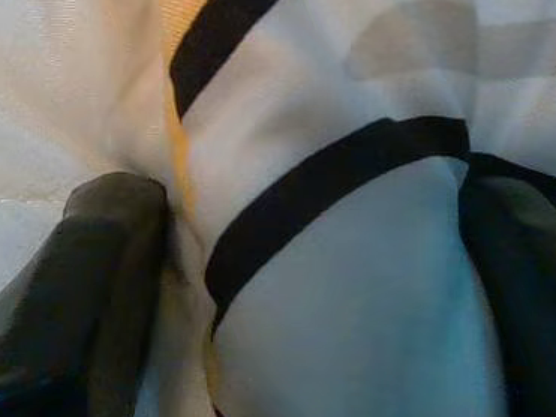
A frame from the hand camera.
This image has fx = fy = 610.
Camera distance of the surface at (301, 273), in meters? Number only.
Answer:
0.073
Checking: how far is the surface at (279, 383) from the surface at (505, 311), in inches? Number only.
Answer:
1.1
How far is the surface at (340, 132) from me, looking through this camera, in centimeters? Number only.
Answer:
7.6
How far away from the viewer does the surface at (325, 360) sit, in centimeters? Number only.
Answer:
7.1
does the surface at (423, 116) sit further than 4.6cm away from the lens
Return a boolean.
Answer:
True
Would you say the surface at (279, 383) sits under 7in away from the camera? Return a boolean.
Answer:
True
